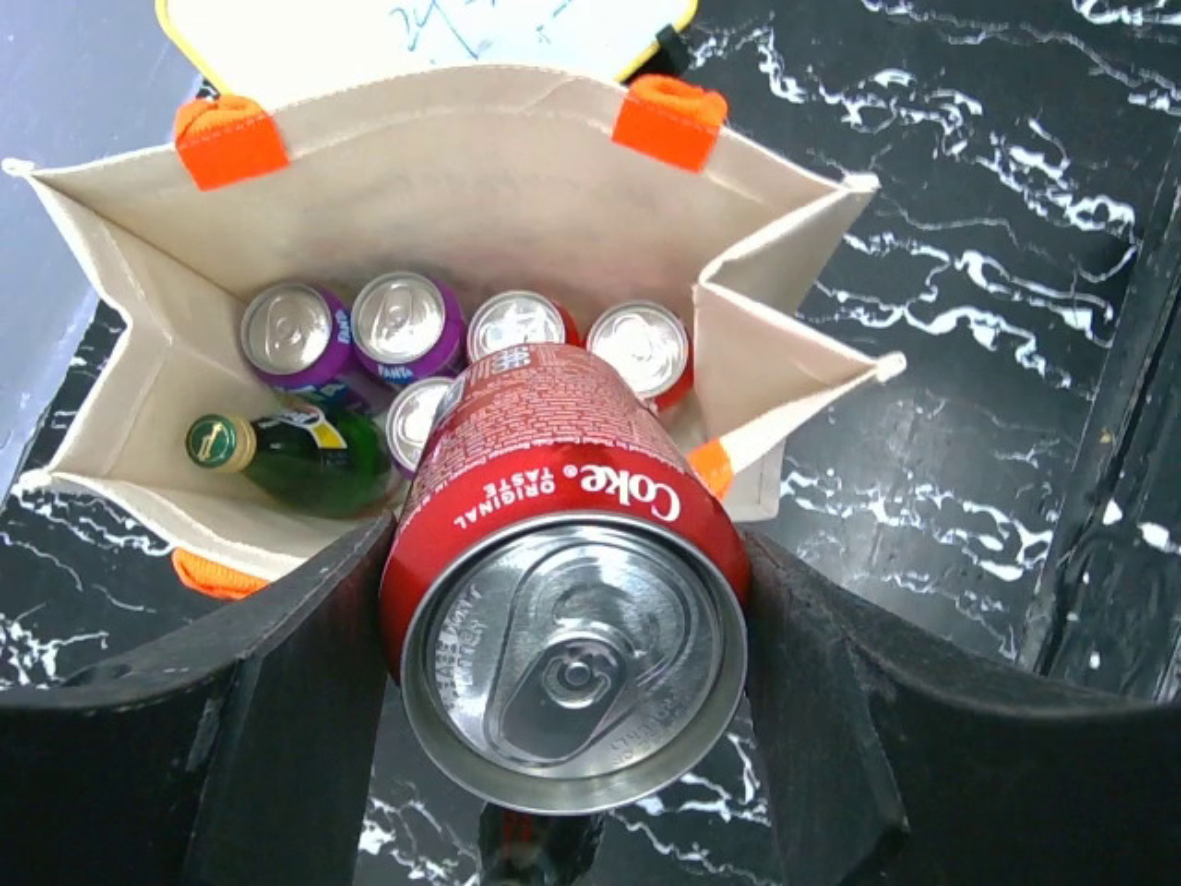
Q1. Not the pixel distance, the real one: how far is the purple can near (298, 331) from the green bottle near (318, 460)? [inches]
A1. Around 3.1 inches.

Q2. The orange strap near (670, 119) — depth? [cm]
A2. Around 27.1 centimetres.

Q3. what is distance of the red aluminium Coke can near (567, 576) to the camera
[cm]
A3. Around 10.6 centimetres.

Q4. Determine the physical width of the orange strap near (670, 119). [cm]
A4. Around 3.7 centimetres.

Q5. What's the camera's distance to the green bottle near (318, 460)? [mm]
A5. Around 392 millimetres.

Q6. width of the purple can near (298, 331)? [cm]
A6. Around 5.5 centimetres.

